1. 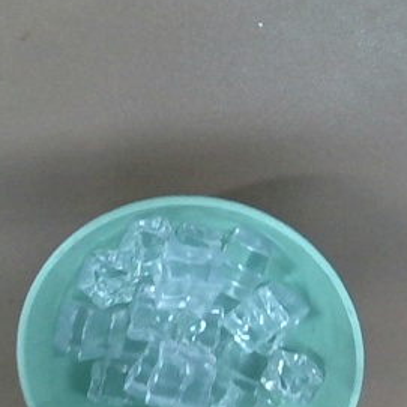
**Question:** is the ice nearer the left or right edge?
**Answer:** right

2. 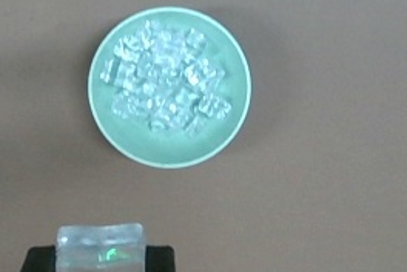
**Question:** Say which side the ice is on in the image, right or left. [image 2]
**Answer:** left

